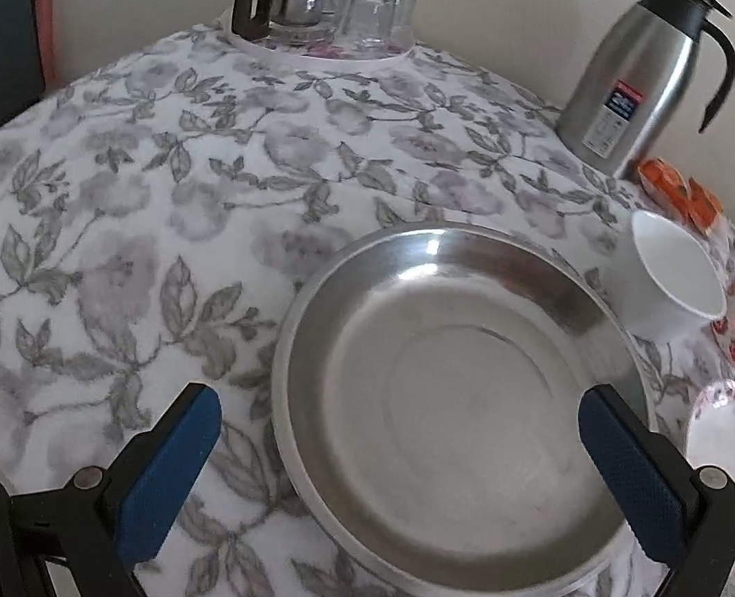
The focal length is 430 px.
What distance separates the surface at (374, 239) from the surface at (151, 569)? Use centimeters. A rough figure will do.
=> Roughly 22 cm in a straight line.
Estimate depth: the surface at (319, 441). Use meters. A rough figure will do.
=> 0.21 m.
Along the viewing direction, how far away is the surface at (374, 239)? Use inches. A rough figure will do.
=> 10 in.
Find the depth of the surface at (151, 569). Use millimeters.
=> 153 mm from the camera.
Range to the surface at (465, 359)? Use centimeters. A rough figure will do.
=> Estimated at 26 cm.
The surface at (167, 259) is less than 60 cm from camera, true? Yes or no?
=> Yes
